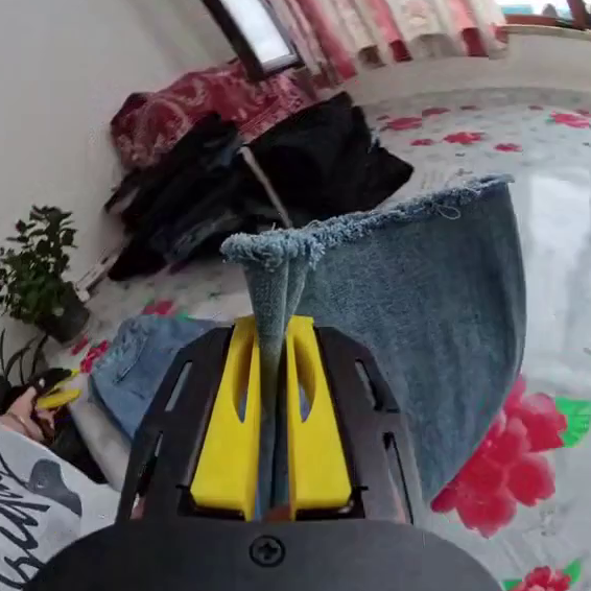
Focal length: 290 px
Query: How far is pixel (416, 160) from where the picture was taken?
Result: 832 mm
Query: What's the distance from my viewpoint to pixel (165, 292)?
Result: 776 mm
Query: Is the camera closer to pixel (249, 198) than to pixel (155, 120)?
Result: yes
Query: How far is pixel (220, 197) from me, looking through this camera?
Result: 681 mm
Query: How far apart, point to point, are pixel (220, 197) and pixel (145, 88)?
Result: 1122 mm
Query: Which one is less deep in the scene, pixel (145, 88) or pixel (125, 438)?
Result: pixel (125, 438)
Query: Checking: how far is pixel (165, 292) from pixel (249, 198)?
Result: 357 mm
